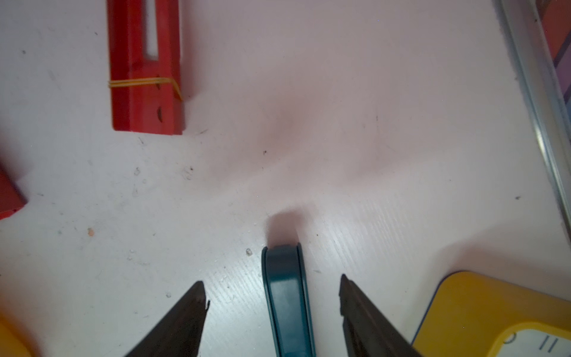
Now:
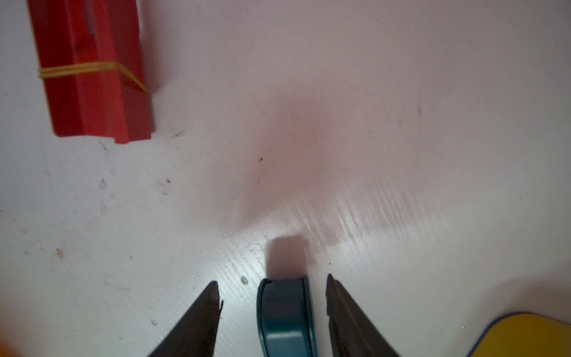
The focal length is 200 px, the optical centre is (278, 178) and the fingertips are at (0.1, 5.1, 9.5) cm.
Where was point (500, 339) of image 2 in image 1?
[448, 293]
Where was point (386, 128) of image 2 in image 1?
[354, 130]
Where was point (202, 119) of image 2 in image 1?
[221, 121]
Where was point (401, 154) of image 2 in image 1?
[366, 149]
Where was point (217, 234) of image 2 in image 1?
[228, 212]
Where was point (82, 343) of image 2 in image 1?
[99, 319]
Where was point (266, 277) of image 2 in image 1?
[267, 245]
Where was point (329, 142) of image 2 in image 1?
[314, 139]
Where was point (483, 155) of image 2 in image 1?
[422, 149]
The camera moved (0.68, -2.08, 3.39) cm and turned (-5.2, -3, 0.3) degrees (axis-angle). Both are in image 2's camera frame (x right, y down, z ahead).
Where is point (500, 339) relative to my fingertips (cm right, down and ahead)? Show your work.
Match in image 1: (448, 293)
Lens distortion: small
Corrected for the turn = (448, 293) rotated by (5.2, 3, -0.3) degrees = (459, 274)
Parallax in y = 274 − 339 = -65 px
Pixels from centre = 274 − 178 = 96 px
Depth = (focal length × move down − pixels from centre × move ahead) ÷ parallax = (200 × (-2.08) − 96 × 3.39) ÷ (-65) = (-416 − 325.44) ÷ (-65) = -741.44 ÷ (-65) = 11.4 cm
Right of the camera ≈ 12.7 cm
Down from the camera ≈ 8.6 cm
Offset = (right, down, depth) − fingertips = (12.7, 8.6, 11.4) − (0.1, 5.1, 9.5) = (12.6, 3.5, 1.9) cm
Is that point where the fingertips would close? no
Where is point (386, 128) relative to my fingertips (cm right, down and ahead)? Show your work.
Match in image 1: (354, 130)
Lens distortion: small, but non-square pixels can throw off triangulation
Depth by eye ≈ 9.6 cm
Right of the camera ≈ 5.2 cm
Down from the camera ≈ -2.2 cm
Offset = (right, down, depth) − fingertips = (5.2, -2.2, 9.6) − (0.1, 5.1, 9.5) = (5.1, -7.3, 0.1) cm
Is that point where the fingertips would close? no
